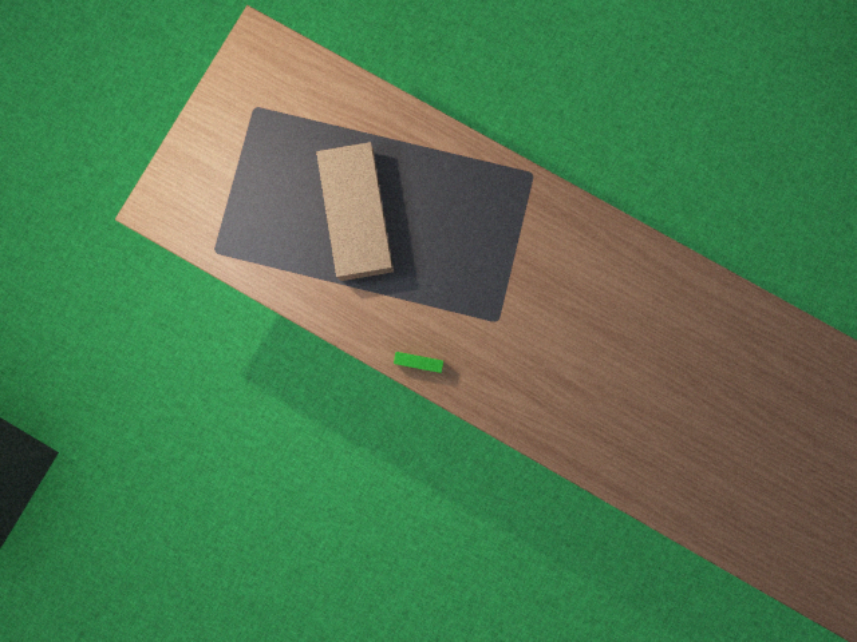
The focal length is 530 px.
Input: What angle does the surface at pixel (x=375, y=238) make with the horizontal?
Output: 0 deg.
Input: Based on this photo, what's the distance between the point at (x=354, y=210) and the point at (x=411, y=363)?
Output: 32.1 centimeters.
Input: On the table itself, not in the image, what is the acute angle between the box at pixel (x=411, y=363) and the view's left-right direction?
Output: 11 deg.
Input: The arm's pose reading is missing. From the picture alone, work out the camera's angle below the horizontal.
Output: 86 deg.
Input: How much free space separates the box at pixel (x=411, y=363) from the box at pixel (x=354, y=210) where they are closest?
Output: 16.2 centimeters.
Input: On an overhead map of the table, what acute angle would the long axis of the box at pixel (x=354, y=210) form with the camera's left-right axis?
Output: 80 deg.
